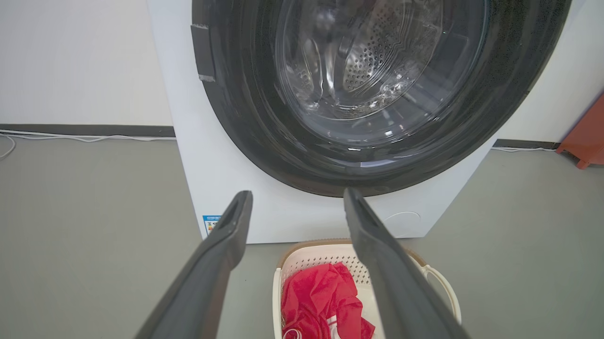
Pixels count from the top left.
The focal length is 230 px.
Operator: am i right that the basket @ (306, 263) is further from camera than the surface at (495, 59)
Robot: Yep
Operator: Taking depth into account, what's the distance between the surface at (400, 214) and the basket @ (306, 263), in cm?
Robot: 29.0 cm
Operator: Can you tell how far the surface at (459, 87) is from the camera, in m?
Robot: 0.410 m
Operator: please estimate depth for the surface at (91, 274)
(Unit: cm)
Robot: 50.3 cm
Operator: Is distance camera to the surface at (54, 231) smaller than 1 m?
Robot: Yep
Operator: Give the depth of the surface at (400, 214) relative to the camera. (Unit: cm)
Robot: 60.9 cm
